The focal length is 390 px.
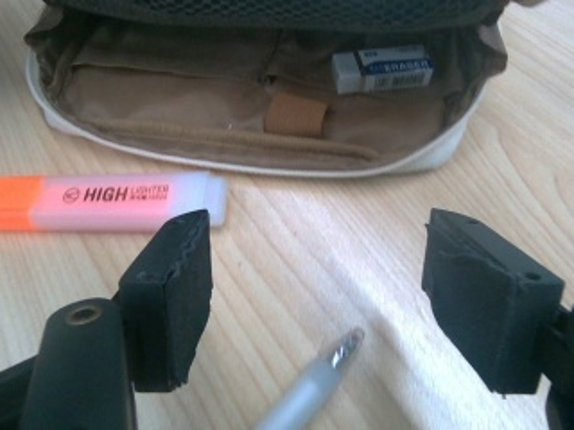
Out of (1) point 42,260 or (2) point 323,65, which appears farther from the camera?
(2) point 323,65

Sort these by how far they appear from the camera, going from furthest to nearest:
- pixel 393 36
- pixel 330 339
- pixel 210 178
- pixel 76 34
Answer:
1. pixel 76 34
2. pixel 393 36
3. pixel 210 178
4. pixel 330 339

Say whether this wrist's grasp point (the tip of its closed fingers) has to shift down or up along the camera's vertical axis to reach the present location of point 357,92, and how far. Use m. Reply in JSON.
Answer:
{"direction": "up", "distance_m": 0.064}

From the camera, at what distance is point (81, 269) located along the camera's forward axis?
0.16 metres

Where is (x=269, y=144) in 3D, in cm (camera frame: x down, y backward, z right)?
(-3.1, -17.1, -0.7)

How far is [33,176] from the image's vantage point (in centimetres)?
17.0

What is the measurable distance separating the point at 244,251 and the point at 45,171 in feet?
0.36

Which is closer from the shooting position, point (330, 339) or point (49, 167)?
point (330, 339)

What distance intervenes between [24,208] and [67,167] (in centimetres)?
3.3

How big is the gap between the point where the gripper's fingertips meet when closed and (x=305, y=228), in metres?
0.05

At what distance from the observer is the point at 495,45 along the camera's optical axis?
163mm

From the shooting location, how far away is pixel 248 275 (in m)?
0.15

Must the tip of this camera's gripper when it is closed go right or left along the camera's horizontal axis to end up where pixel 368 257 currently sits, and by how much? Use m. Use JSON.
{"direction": "right", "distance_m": 0.024}

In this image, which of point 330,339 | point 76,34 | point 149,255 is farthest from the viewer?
point 76,34

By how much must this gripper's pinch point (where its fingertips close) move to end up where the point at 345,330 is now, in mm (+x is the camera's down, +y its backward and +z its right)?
(35, -27, 13)

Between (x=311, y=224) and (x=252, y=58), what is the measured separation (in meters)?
0.10

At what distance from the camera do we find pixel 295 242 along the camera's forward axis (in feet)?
0.52

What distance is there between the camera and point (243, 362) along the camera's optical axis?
0.450 feet

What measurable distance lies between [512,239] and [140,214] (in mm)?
146

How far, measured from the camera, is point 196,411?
13.1 cm

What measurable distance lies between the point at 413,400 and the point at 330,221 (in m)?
0.07

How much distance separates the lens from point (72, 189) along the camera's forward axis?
6.40 inches

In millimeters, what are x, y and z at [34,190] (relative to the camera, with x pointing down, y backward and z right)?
(-10, -164, -107)

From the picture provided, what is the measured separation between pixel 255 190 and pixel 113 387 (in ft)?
0.41

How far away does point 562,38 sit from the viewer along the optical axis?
20.1 cm

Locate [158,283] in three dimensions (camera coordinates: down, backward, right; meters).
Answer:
(0.012, -0.066, -0.022)
